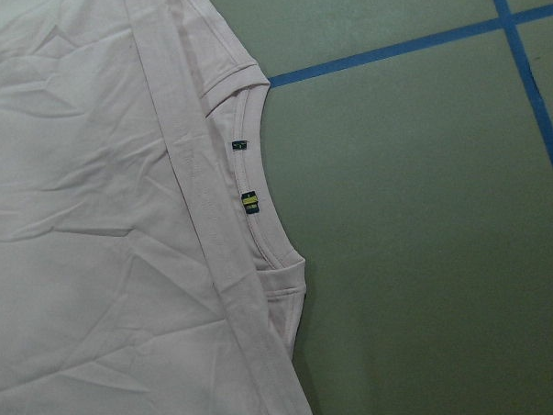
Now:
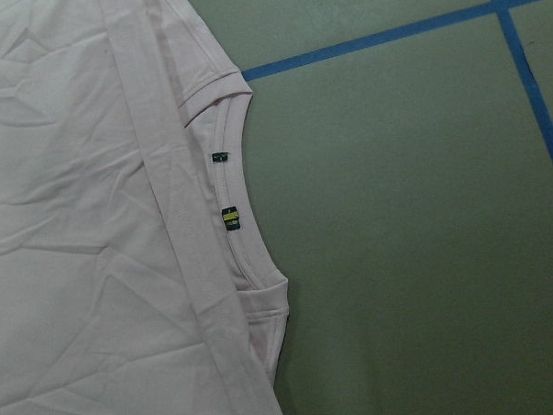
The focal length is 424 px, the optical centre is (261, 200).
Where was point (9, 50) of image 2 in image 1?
[39, 46]
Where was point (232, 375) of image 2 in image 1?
[253, 348]
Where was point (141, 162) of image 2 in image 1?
[165, 150]
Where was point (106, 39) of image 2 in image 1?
[131, 34]
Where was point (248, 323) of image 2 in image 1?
[268, 301]
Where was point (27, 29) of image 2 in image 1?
[56, 27]
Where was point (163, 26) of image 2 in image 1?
[185, 22]
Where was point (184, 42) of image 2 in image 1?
[205, 37]
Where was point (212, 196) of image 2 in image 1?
[232, 182]
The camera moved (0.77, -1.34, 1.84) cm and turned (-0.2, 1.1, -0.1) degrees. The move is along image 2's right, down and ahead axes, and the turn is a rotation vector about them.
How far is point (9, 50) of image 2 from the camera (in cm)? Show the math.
Same point in image 1: (39, 46)
Lens distortion: small
Without the rotation = (39, 46) rotated by (0.2, -1.1, 0.1) degrees = (29, 42)
Shift in x = 29 − 9 = 20 px
Pixels from centre = 29 − 261 = -232 px
Depth = (focal length × move right − pixels from centre × move ahead) / shift = (424 × 0.77 − (-232) × 1.84) / 20 = (326.48 − (-426.88)) / 20 = 753.36 / 20 = 37.7 cm
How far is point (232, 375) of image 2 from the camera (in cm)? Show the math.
Same point in image 1: (253, 348)
Lens distortion: small
Without the rotation = (253, 348) rotated by (0.2, -1.1, 0.1) degrees = (245, 346)
Shift in y = 346 − 375 = -29 px
Pixels from centre = 346 − 200 = 146 px
Depth = (focal length × move down − pixels from centre × move ahead) / shift = (424 × (-1.34) − 146 × 1.84) / (-29) = (-568.16 − 268.64) / (-29) = -836.8 / (-29) = 28.9 cm
